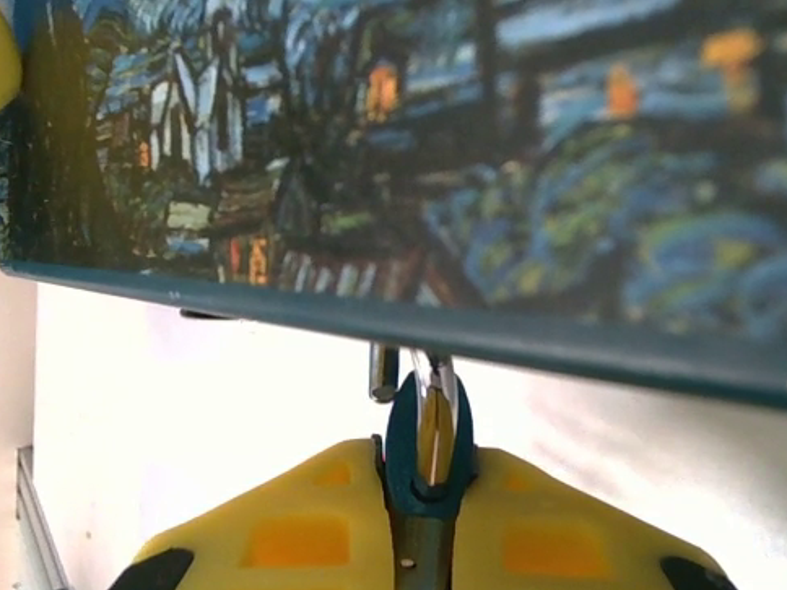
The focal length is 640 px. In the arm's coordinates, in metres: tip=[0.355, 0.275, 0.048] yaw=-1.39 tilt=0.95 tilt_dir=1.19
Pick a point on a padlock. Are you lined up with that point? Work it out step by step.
Padlock: pixel (421, 447)
Where the gripper would land if lowered vertically: (580, 423)
Offset right in the picture ≈ 0.014 m, after correcting for the viewing angle (in raw pixels, the point is left of the landing spot)
Offset up in the picture ≈ 0.009 m, after correcting for the viewing angle (in raw pixels, the point is below the landing spot)
Picture right, in the arm's axes = (cos(yaw), sin(yaw)) = (cos(-1.39), sin(-1.39)) = (0.180, -0.984)
Picture up, in the arm's axes = (-sin(yaw), cos(yaw)) = (0.984, 0.180)
Move = offset right * picture right + offset up * picture up = 0.014 * (0.180, -0.984) + 0.009 * (0.984, 0.180) = (0.011, -0.012) m
Target = tip + move = (0.355, 0.275) + (0.011, -0.012) = (0.366, 0.263) m
Distance to move = sqrt(0.011^2 + (-0.012)^2) = 0.016 m
Lined up (within 0.02 m)? 0.016 < 0.02, so yes
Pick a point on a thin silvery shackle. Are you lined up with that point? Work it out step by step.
Thin silvery shackle: pixel (443, 381)
Where the gripper would land if lowered vertically: (580, 423)
Offset right in the picture ≈ 0.015 m, after correcting for the viewing angle (in raw pixels, the point is left of the landing spot)
Offset up in the picture ≈ 0.018 m
Picture right, in the arm's axes = (cos(yaw), sin(yaw)) = (cos(-1.39), sin(-1.39)) = (0.180, -0.984)
Picture up, in the arm's axes = (-sin(yaw), cos(yaw)) = (0.984, 0.180)
Move = offset right * picture right + offset up * picture up = 0.015 * (0.180, -0.984) + 0.018 * (0.984, 0.180) = (0.020, -0.012) m
Target = tip + move = (0.355, 0.275) + (0.020, -0.012) = (0.375, 0.263) m
Distance to move = sqrt(0.020^2 + (-0.012)^2) = 0.023 m
Lined up (within 0.02 m)? 0.023 >= 0.02, so no
